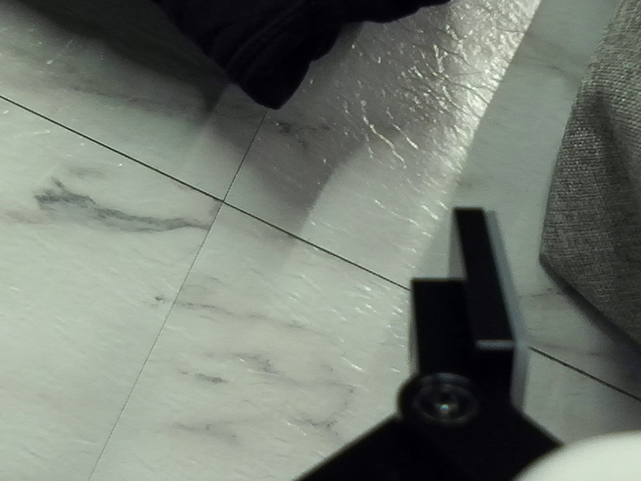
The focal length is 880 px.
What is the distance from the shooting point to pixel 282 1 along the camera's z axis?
0.945ft

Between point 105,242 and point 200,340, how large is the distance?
0.058m

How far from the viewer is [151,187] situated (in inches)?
14.72

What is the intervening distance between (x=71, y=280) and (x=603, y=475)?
1.055ft

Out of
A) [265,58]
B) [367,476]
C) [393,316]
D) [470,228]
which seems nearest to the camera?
[367,476]

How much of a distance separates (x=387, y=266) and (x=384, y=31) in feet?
0.343

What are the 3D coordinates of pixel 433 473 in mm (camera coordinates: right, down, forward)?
(13, 27, 100)

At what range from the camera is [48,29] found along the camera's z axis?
0.363 m

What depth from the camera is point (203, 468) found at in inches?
15.15

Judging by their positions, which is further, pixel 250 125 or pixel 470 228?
pixel 250 125

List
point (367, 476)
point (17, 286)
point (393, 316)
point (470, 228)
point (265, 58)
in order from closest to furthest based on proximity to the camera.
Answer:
point (367, 476) → point (470, 228) → point (265, 58) → point (17, 286) → point (393, 316)

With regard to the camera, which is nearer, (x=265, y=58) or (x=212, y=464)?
(x=265, y=58)

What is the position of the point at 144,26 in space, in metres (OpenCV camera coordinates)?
(-0.073, -0.090, 0.369)

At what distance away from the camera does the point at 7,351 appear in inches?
14.49

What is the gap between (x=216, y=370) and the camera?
38.3cm

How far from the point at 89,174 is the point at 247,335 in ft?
0.312

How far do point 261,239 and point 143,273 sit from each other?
52 millimetres

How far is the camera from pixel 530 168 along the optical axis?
403 millimetres

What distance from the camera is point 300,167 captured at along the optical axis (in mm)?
384

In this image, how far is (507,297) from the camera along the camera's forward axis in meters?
0.120

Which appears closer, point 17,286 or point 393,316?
point 17,286

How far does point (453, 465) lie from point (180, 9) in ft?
0.760

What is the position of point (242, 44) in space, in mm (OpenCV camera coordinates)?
(-25, -65, 291)
